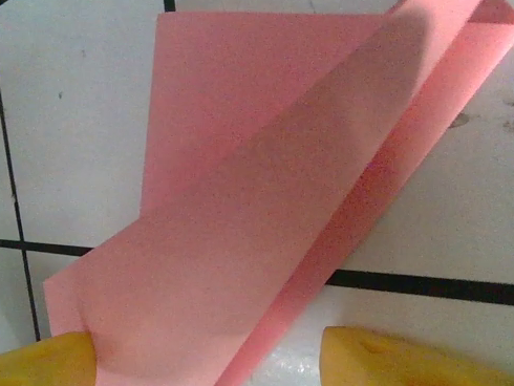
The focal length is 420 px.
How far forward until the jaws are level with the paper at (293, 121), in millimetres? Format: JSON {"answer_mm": 10}
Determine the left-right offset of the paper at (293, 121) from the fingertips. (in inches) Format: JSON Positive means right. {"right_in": 0.7}
